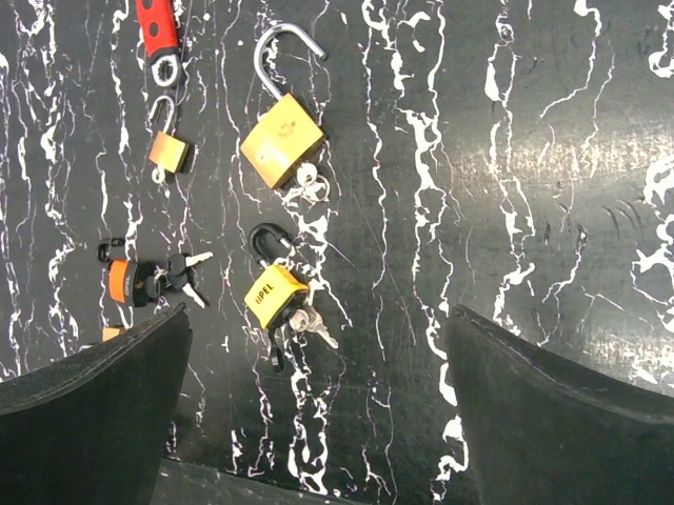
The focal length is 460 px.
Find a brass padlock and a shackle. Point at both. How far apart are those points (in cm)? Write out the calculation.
Brass padlock: at (167, 155), depth ≈ 44.5 cm
Shackle: at (285, 26), depth ≈ 39.1 cm
Gap in the image plane ≈ 15.5 cm
Depth gap = 44.5 - 39.1 = 5.4 cm
Total distance = sqrt(gap in the image plane^2 + depth gap^2) = sqrt(15.5^2 + 5.4^2) = 16.4 cm
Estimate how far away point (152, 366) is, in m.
0.12
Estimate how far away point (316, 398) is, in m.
0.41
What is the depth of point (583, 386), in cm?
8.2
